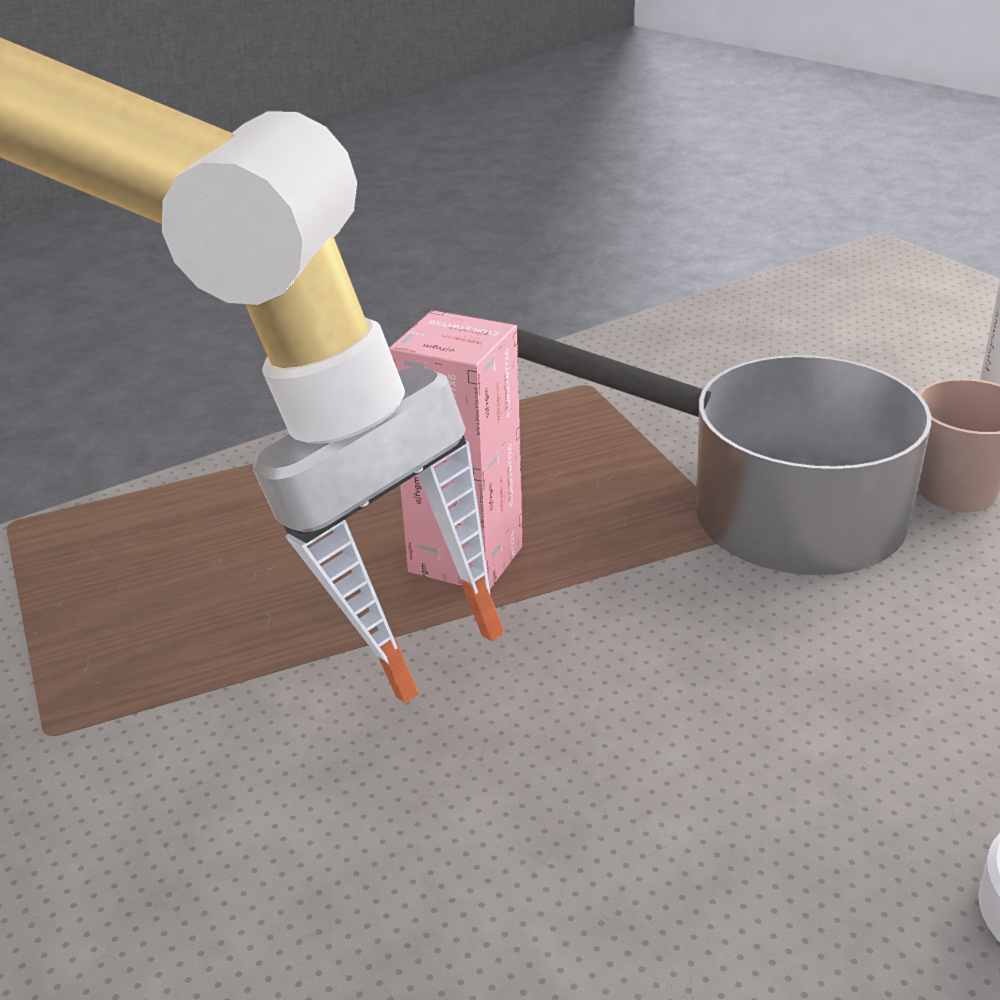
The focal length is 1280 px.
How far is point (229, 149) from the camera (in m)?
0.551
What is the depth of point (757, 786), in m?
0.775
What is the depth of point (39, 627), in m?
0.923
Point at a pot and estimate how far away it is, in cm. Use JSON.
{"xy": [791, 428], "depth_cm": 106.2}
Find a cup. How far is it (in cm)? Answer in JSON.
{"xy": [962, 453], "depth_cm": 96.9}
